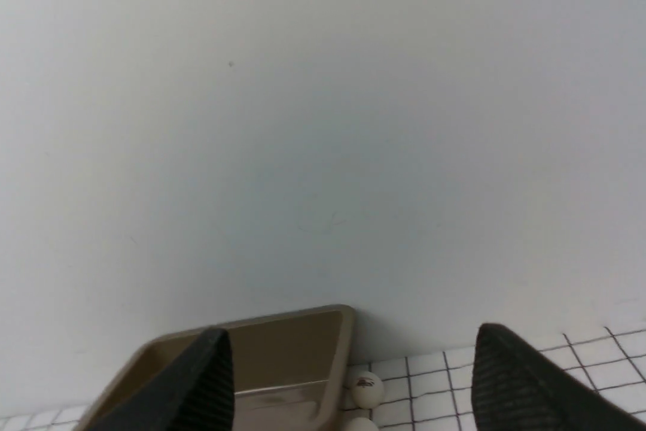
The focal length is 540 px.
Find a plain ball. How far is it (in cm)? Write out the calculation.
Pixel: (368, 391)
Edge pixels: (367, 372), (367, 408)
Span in the image = 408 - 372 = 36 px
Physical span ≈ 4.0 cm
Depth = focal length · physical span / span in the image = 540 · 4.0 / 36 = 60.0 cm
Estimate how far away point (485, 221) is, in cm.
61.6
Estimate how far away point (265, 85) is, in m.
0.58
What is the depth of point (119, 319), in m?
0.74
